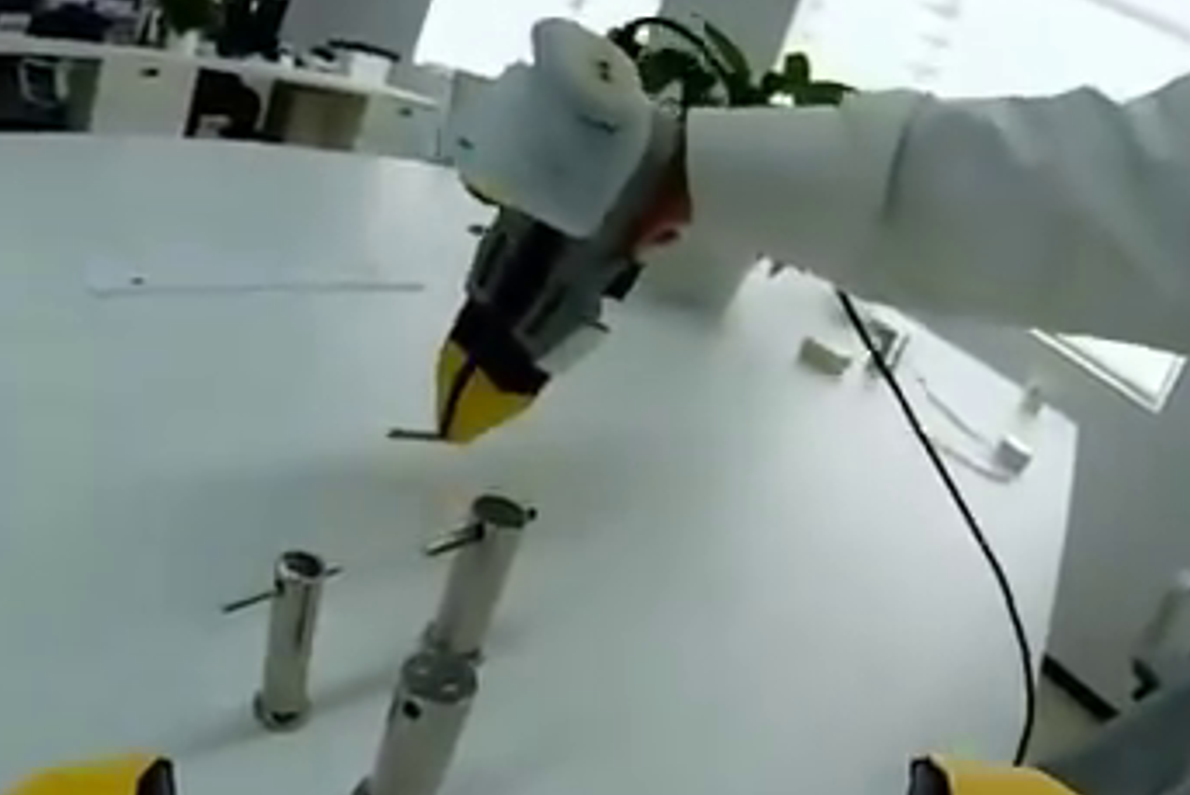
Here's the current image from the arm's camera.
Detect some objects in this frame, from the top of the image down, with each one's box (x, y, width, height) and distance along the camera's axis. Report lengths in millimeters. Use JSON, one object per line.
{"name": "green potted plant", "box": [607, 17, 243, 295], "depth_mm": 811}
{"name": "silver metal cylinder", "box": [423, 493, 108, 163], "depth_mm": 248}
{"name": "silver metal cylinder", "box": [253, 552, 77, 177], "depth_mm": 210}

